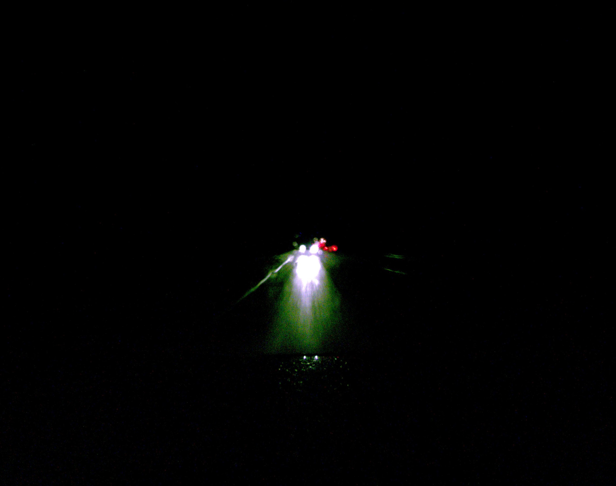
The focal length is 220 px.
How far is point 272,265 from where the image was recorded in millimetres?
14710

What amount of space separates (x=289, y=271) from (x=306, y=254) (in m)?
18.0

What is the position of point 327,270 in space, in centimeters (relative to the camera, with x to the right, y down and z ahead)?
(107, 149, 1280)

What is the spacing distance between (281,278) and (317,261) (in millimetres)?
9189

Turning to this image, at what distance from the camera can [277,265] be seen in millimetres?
14792

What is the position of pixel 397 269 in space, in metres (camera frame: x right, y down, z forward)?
(5.55, 1.54, 13.62)

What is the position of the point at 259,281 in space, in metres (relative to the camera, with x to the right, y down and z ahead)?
(-2.03, 1.48, 8.84)

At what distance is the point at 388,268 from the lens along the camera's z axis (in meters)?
13.8

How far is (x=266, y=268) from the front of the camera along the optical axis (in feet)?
40.7

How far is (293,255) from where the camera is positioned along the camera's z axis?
25857 millimetres

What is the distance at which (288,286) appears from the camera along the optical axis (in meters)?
8.44

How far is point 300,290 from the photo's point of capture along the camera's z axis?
25.6 feet

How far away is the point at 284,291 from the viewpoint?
300 inches

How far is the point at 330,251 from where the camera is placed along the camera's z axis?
34.7m
